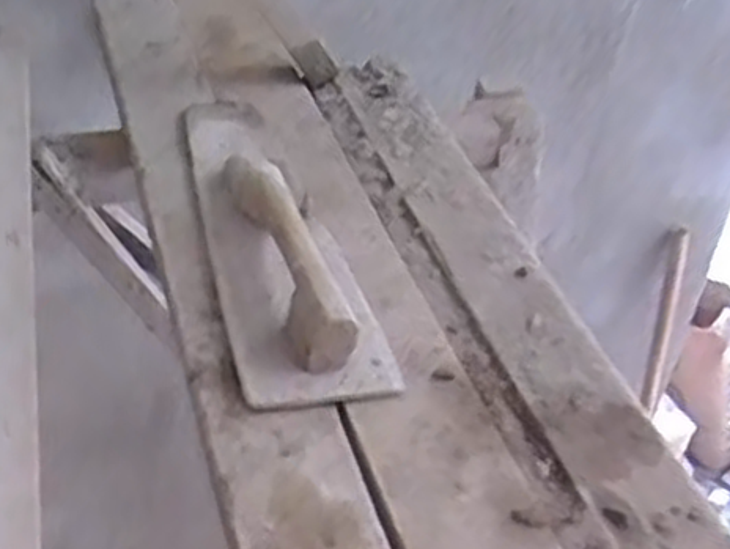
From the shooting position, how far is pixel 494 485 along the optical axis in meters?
0.86

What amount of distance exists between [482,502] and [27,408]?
1.159 ft

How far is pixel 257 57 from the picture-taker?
4.538 ft

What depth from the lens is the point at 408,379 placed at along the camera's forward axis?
95.4 cm

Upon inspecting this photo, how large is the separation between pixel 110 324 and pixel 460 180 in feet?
4.52

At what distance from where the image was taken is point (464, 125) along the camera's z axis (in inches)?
56.55

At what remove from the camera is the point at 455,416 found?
3.016ft

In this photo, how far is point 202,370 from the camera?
938mm

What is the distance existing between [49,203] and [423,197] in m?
0.47

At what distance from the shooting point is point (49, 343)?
7.938 feet

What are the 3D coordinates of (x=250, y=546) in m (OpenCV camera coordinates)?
(-0.084, 0.199, 0.793)

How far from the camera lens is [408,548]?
0.81 meters

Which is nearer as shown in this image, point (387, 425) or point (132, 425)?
point (387, 425)

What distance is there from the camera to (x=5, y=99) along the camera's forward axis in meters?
1.14

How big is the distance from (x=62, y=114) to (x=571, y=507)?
123.6cm

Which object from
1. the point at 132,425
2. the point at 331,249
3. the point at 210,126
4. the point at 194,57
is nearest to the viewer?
the point at 331,249

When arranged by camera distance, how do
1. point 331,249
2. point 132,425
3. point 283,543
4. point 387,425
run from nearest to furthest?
1. point 283,543
2. point 387,425
3. point 331,249
4. point 132,425

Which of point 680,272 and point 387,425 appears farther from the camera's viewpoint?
point 680,272

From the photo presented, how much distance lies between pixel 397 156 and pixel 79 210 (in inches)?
15.39

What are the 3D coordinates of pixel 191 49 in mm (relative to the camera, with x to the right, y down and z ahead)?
(-229, -296, 1416)

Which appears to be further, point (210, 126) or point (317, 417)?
point (210, 126)

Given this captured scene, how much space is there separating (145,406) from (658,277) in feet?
4.03

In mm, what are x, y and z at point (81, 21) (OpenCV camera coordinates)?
(-463, -414, 1742)
